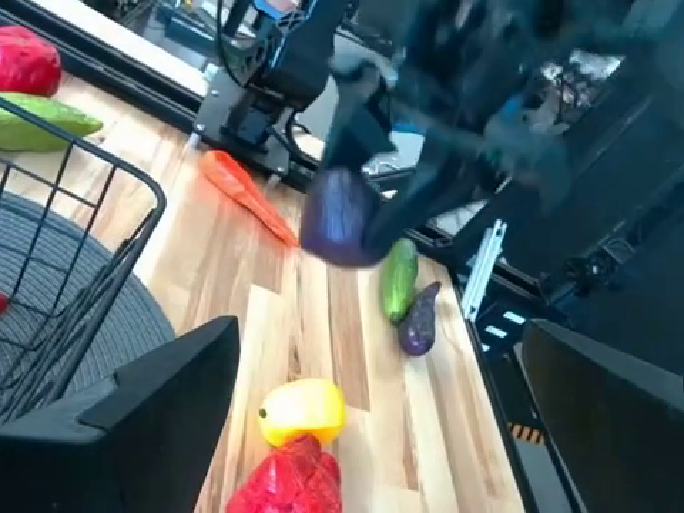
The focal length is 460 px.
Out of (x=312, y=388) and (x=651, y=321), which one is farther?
(x=651, y=321)

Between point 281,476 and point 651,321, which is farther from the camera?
point 651,321

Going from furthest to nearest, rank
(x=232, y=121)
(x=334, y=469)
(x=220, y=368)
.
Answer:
(x=232, y=121) > (x=334, y=469) > (x=220, y=368)

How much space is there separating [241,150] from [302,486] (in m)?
0.41

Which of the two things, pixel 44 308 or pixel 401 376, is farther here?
pixel 401 376

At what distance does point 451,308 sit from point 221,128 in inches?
15.17

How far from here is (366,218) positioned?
261 mm

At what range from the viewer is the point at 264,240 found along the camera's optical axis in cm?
50.8

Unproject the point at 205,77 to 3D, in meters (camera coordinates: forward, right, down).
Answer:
(0.675, -0.198, -0.260)

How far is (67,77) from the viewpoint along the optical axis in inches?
19.87

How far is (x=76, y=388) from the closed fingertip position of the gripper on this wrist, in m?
0.26

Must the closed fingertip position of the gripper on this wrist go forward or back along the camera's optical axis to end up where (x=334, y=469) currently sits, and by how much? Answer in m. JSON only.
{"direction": "forward", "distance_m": 0.198}

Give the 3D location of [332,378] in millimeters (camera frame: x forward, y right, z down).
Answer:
(426, -9, 112)

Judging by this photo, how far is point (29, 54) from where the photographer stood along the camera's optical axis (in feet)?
1.34

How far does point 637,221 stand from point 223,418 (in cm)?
83.1

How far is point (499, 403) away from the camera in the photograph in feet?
1.79

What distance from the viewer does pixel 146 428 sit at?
0.06 metres

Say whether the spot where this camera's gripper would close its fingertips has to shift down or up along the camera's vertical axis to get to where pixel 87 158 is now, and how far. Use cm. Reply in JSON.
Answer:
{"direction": "up", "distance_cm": 11.2}

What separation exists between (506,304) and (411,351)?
35.4cm

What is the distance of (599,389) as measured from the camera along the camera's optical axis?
0.262 ft

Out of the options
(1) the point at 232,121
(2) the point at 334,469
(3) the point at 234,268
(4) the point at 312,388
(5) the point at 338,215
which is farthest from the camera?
(1) the point at 232,121

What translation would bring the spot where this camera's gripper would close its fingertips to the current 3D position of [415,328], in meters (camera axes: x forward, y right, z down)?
(0.391, 0.068, 0.058)

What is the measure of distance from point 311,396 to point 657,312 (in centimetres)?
253.6

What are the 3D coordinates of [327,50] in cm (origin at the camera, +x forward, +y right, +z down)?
(50.6, -1.6, -22.5)

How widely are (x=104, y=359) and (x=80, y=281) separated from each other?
0.222ft

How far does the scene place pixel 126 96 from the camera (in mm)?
535

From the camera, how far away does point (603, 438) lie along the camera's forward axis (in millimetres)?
79
